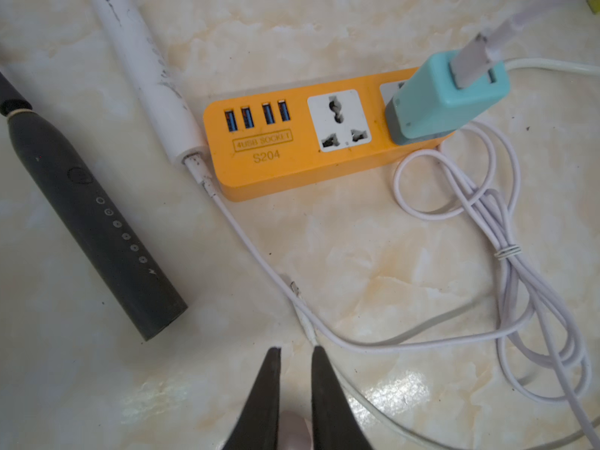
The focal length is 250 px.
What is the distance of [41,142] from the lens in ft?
0.426

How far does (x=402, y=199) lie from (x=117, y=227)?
0.577ft

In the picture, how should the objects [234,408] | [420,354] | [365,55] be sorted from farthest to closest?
[365,55] → [420,354] → [234,408]

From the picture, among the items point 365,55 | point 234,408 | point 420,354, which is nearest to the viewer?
point 234,408

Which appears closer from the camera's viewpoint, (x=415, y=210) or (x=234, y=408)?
(x=234, y=408)

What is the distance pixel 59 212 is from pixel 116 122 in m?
0.061

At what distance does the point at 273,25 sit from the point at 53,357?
0.238m

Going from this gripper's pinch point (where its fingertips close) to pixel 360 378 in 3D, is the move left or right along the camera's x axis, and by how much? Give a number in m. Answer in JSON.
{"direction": "right", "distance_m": 0.039}

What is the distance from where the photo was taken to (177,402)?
142mm

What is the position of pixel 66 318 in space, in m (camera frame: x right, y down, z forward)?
(-0.128, 0.048, 0.138)

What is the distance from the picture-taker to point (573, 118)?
0.224 m

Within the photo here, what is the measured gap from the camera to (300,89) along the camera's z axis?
0.150m

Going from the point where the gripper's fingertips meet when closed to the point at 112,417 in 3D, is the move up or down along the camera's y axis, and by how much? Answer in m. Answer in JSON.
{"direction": "down", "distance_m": 0.048}

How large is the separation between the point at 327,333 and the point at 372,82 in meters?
0.149

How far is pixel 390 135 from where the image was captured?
0.156 meters

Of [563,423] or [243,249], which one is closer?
[243,249]

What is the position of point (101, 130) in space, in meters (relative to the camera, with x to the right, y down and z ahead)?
(-0.122, -0.054, 0.153)

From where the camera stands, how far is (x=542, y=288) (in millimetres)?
165

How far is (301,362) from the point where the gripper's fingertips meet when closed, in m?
0.068

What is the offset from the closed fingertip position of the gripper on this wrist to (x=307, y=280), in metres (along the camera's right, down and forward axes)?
(0.005, -0.015, 0.067)

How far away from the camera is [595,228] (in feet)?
0.692

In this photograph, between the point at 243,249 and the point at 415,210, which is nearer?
the point at 243,249

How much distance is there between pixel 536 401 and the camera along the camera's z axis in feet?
0.575

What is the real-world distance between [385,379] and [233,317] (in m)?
0.104

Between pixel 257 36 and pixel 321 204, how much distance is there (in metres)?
0.123

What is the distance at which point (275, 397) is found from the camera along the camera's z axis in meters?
0.072

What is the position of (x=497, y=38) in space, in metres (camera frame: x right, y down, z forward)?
(0.073, -0.065, 0.093)
